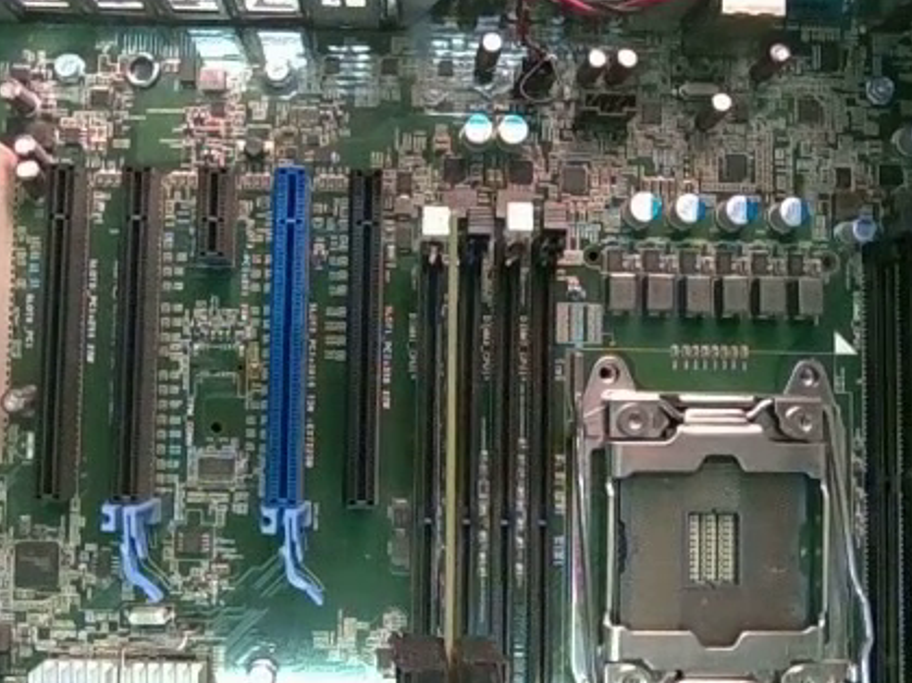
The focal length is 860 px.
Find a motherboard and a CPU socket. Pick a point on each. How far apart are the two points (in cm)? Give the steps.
Motherboard: at (318, 346), depth ~ 23.5 cm
CPU socket: at (710, 542), depth ~ 23.2 cm
Gap in the image plane ~ 11.9 cm
Depth gap = 23.5 - 23.2 = 0.3 cm
Distance = sqrt(gap in the image plane**2 + depth gap**2) = sqrt(11.9**2 + 0.3**2) = 11.9 cm
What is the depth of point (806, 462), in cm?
22.8
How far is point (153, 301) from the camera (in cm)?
23.3
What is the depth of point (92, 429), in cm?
23.2
